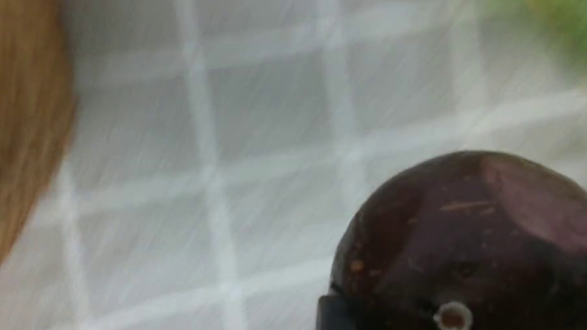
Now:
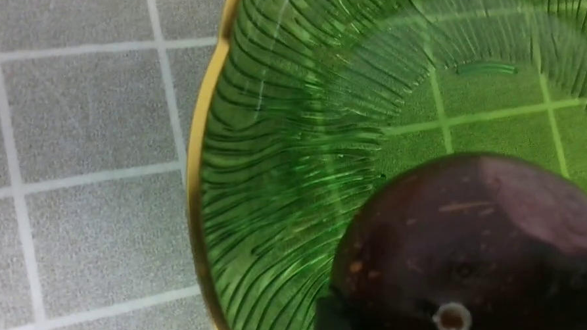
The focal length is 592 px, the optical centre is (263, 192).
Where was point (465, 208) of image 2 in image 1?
on the gripper
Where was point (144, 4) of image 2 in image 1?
out of view
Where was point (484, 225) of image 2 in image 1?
on the gripper
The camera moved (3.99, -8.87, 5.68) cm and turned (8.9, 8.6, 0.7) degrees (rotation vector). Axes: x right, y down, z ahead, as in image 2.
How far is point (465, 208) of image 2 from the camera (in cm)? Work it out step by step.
Same point in image 1: it moves with the camera, so can't triangulate
Depth ~ 10.0 cm
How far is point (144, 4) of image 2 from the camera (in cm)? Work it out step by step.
Same point in image 1: out of view, so can't triangulate
Depth ~ 18.8 cm
